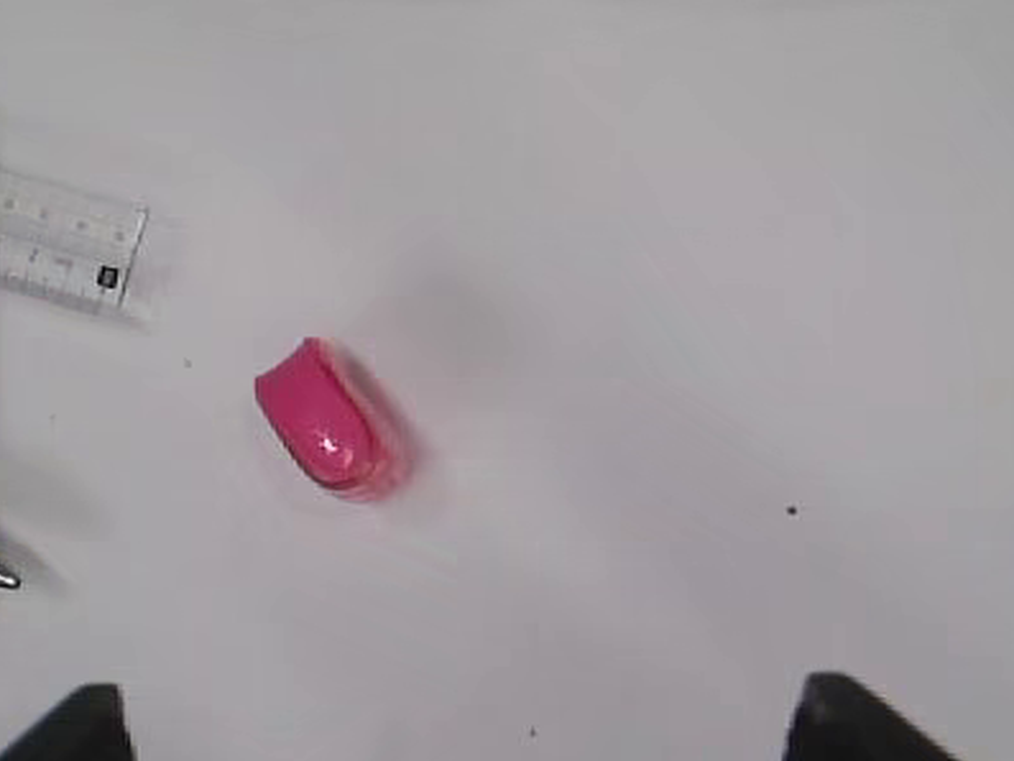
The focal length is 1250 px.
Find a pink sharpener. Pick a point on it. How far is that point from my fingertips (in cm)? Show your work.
Where the fingertips would meet: pixel (450, 715), depth ≈ 12.1 cm
Pink sharpener: pixel (323, 404), depth ≈ 27.6 cm
Ahead = object depth - fingertip depth = 27.6 - 12.1 = 15.5 cm
Right of the fingertips ≈ -2.9 cm
Down from the fingertips ≈ -3.6 cm
Distance = sqrt(ahead^2 + right^2 + down^2) = sqrt(15.5^2 + (-2.9)^2 + (-3.6)^2) = 16.2 cm
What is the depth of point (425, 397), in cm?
30.9
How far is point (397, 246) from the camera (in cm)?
31.1
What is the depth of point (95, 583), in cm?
31.8
